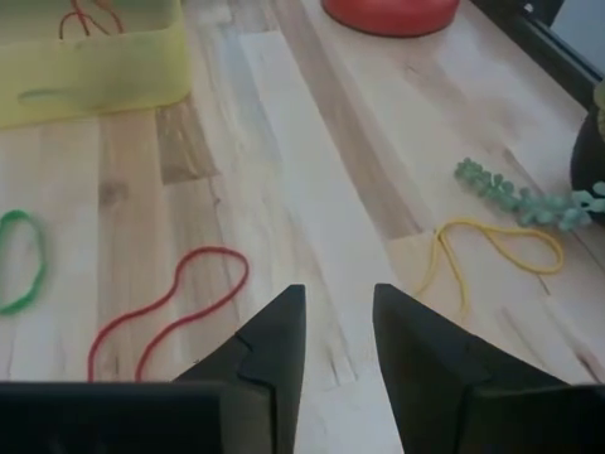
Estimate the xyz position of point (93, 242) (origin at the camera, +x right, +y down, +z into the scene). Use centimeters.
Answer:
(-13.3, 1.0, 26.0)

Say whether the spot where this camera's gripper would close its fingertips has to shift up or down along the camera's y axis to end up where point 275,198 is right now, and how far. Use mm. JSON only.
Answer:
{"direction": "up", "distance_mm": 39}

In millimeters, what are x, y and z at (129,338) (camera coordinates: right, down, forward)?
(-95, 61, 224)

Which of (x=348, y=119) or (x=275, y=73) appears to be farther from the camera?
(x=275, y=73)

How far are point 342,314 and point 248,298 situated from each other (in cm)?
5.5

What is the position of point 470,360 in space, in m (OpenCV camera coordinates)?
(0.027, 0.022, 0.066)

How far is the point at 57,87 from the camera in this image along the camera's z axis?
0.300 m

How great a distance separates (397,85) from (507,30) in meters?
0.157

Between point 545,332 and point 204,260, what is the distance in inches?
8.03

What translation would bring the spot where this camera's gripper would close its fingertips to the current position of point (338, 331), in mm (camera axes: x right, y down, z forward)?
(10, 39, 121)

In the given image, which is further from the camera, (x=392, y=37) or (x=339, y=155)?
(x=392, y=37)

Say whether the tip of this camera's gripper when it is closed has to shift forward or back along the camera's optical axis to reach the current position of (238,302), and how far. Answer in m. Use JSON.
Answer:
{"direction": "forward", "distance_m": 0.130}

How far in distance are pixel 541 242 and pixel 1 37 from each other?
46.9 centimetres

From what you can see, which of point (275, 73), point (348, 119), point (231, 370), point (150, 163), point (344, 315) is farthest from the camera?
point (275, 73)

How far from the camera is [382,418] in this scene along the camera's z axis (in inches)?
8.01

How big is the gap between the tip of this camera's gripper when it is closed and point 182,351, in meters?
0.143

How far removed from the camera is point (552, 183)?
0.300 metres

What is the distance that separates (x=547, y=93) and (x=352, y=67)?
6.94 inches

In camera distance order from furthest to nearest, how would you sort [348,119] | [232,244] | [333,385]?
1. [348,119]
2. [232,244]
3. [333,385]

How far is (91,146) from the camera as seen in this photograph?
310 mm

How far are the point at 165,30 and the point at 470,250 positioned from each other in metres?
0.257

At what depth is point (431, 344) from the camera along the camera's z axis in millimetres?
71

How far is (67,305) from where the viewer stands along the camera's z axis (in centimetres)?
23.4

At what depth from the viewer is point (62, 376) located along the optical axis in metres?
0.211

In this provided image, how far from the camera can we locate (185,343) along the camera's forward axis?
0.223 meters

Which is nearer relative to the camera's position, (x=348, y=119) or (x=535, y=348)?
(x=535, y=348)

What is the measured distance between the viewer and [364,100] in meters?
0.353
